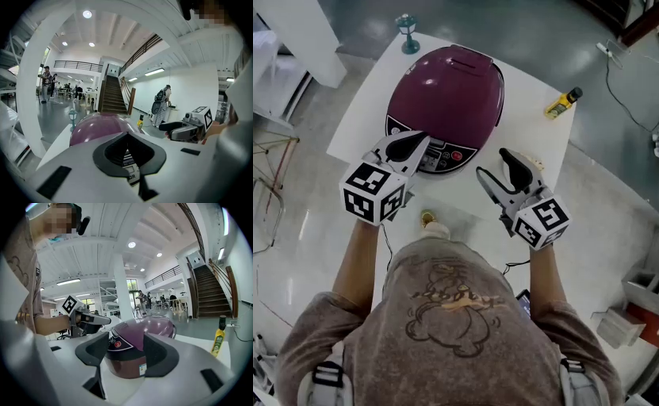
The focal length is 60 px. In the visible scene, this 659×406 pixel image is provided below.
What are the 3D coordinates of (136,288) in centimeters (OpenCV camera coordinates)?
(140.1, -205.2, 797.5)

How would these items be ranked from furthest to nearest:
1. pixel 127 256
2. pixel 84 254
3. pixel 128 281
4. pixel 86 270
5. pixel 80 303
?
pixel 128 281 → pixel 127 256 → pixel 86 270 → pixel 84 254 → pixel 80 303

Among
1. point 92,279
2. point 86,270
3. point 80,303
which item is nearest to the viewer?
point 80,303

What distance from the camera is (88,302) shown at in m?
5.670

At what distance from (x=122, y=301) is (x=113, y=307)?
366 millimetres

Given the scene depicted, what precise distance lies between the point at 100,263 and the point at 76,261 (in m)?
0.932

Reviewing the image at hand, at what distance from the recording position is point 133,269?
634.3 cm

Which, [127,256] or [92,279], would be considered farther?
[127,256]

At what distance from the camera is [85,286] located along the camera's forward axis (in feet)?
12.160

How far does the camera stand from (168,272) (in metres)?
5.007

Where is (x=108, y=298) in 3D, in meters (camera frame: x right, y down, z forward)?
(-0.562, -0.177, 1.881)

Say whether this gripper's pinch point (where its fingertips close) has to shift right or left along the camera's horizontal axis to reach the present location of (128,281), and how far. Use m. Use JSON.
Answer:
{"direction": "right", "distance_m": 0.374}

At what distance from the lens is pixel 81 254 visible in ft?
4.420

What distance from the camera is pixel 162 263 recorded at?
539.6 cm

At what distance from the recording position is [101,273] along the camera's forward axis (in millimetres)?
2817

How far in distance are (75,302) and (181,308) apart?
2.935m

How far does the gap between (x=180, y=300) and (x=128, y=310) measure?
1.915m

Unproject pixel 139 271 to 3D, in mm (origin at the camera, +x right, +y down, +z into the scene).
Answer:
(1824, -4355, 7470)

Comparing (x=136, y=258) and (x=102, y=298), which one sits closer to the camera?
(x=102, y=298)

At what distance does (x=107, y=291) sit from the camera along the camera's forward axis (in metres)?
1.562

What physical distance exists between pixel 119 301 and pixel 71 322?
1.332 m

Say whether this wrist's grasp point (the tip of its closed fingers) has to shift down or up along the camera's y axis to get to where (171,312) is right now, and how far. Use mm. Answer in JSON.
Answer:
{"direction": "down", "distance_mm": 468}

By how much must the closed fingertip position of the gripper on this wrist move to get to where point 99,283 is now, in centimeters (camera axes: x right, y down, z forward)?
(-72.6, -59.4, 137.4)

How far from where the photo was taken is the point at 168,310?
3450 mm

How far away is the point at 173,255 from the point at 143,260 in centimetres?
339.9

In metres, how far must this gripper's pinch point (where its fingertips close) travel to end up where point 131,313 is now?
1.417

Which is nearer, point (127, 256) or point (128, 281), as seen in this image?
point (127, 256)
